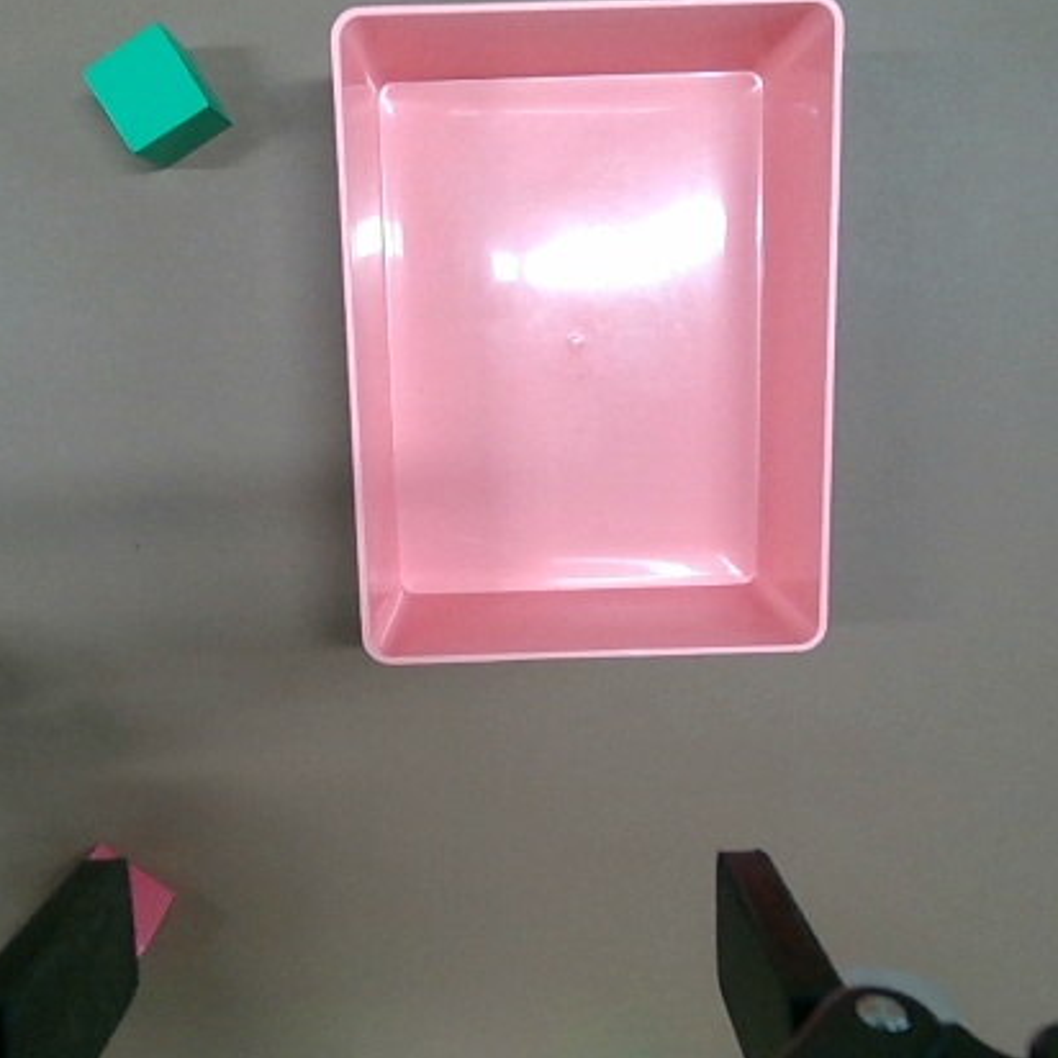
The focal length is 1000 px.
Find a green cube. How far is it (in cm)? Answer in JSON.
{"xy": [152, 91], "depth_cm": 51.3}
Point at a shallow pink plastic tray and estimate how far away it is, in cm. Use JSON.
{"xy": [591, 188], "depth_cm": 56.8}
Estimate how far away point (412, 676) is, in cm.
62.0
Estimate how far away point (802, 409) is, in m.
0.524
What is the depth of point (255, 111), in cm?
56.1
